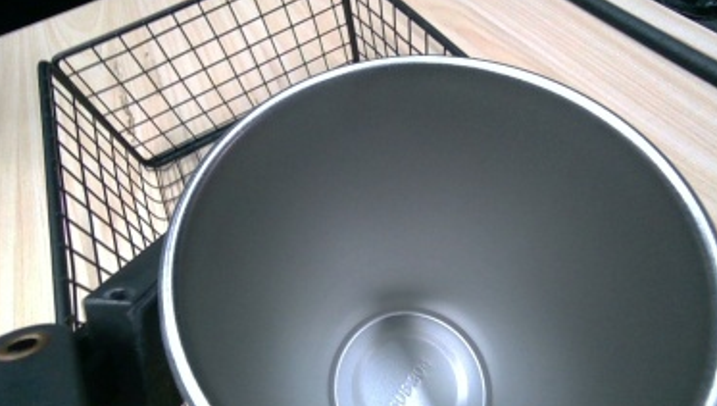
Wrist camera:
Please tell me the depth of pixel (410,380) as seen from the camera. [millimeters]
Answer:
114 mm
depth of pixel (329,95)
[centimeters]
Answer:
7.9 cm
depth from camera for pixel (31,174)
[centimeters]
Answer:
26.4 cm
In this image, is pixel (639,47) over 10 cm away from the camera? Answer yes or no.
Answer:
yes
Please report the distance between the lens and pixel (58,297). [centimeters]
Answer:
10.8 cm
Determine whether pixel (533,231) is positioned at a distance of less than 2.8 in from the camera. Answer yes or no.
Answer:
no
